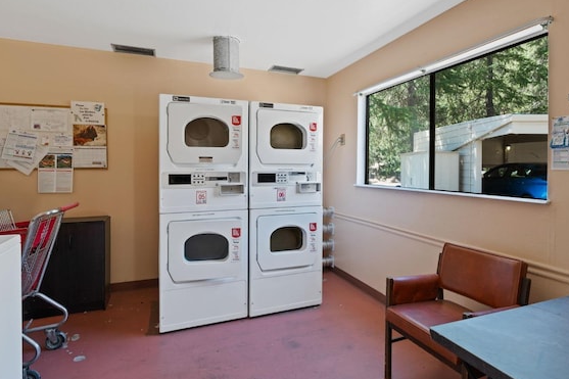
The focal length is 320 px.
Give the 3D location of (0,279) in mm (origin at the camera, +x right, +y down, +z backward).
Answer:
(-1381, 438, -1546)

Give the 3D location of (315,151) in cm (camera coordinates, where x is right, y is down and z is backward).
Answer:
(30, -37, -313)

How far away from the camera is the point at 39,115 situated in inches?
127

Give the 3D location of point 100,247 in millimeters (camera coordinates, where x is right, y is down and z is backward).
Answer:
(-1791, 569, -3091)

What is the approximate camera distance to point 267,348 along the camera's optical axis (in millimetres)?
2440

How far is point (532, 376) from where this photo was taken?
90 centimetres

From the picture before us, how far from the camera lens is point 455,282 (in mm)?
2145

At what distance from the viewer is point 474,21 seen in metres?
2.32

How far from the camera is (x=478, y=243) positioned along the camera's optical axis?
2.27 m

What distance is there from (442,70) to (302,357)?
259cm

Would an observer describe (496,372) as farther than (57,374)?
No

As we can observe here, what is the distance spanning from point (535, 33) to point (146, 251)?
13.0 feet

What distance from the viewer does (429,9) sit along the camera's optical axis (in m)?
2.53

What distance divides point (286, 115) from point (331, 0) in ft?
3.29

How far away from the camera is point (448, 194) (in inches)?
98.7

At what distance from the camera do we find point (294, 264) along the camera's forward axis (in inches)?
120

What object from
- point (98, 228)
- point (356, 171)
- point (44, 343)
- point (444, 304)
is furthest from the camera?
point (356, 171)

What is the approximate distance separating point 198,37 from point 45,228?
7.01 feet

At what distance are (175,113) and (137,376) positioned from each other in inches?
76.9

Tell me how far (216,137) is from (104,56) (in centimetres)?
172

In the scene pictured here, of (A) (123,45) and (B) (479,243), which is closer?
(B) (479,243)

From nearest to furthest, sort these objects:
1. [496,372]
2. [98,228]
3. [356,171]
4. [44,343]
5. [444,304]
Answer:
[496,372], [444,304], [44,343], [98,228], [356,171]

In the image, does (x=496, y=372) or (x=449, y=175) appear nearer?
(x=496, y=372)
